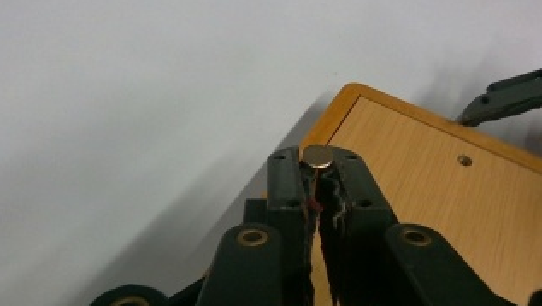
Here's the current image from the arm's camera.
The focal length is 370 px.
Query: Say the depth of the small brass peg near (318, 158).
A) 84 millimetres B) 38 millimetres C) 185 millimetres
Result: A) 84 millimetres
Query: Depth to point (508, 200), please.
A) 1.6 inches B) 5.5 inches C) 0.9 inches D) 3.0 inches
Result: B) 5.5 inches
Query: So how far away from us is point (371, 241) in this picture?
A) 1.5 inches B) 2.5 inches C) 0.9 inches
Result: B) 2.5 inches
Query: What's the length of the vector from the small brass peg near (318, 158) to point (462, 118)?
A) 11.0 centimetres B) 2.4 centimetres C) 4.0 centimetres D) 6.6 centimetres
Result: A) 11.0 centimetres
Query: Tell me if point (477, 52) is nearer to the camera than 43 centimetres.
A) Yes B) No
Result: A) Yes
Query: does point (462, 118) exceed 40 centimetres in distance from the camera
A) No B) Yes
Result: A) No
